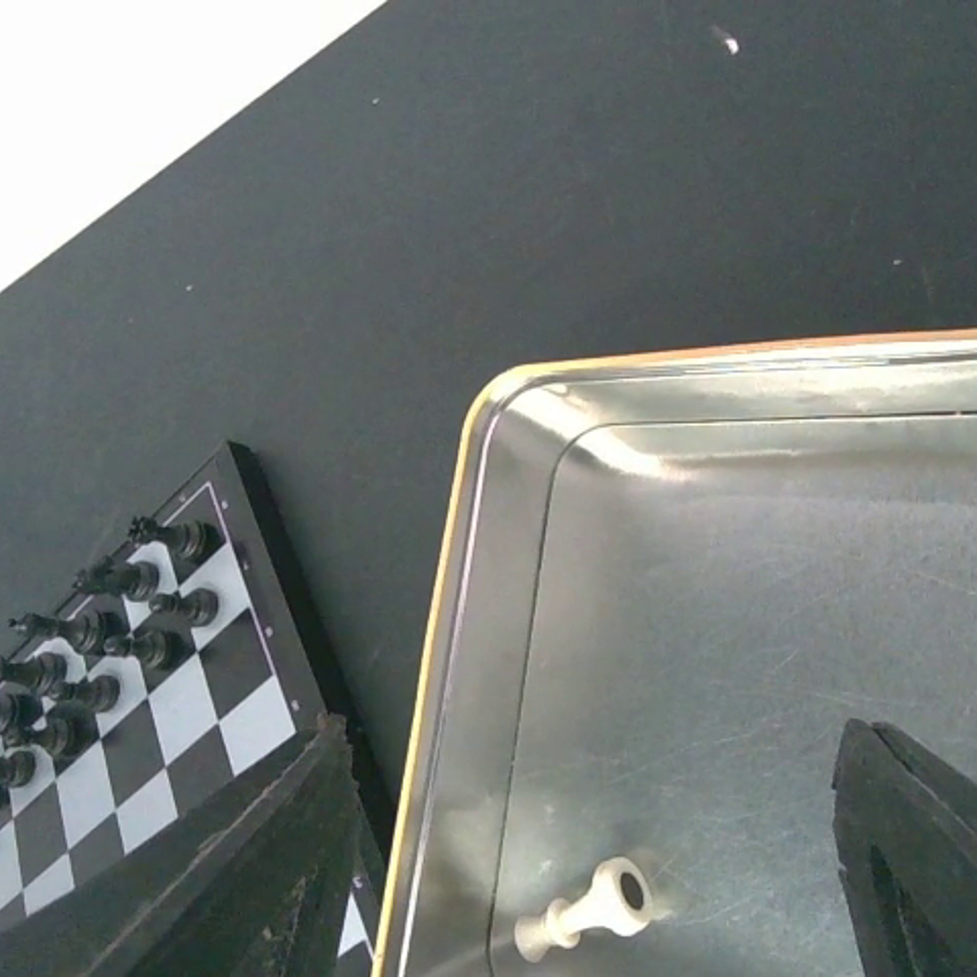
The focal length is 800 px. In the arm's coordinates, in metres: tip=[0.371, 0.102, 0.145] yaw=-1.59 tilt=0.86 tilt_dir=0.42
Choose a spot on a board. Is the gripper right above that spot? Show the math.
Board: at (184, 727)
Going straight down, the gripper lands at: (819, 754)
Error right in the image ≈ -0.235 m
Error up in the image ≈ 0.007 m
Image right, in the arm's axes = (cos(yaw), sin(yaw)) = (cos(-1.59), sin(-1.59)) = (-0.019, -1.000)
Image up, in the arm's axes = (-sin(yaw), cos(yaw)) = (1.000, -0.019)
Move = error right · image right + error up · image up = -0.235 · (-0.019, -1.000) + 0.007 · (1.000, -0.019) = (0.011, 0.235) m
Target = tip + move = (0.371, 0.102) + (0.011, 0.235) = (0.382, 0.337) m
Length of the move = √(0.011² + 0.235²) = 0.235 m
Lined up (within 0.02 m)? 0.235 ≥ 0.02, so no
